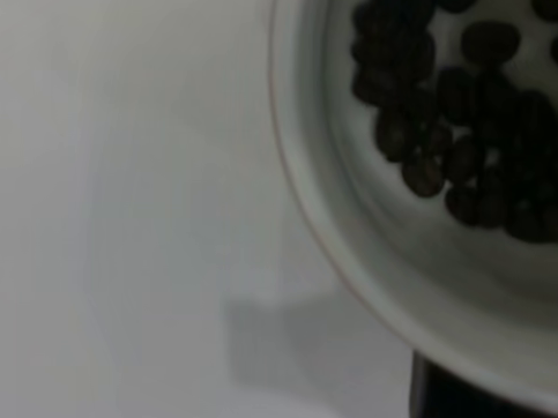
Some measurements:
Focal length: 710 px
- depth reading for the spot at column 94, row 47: 159 mm
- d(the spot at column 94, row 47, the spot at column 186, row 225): 44 mm
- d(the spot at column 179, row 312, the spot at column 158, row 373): 17 mm
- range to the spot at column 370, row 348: 159 mm
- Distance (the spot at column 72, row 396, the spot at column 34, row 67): 81 mm
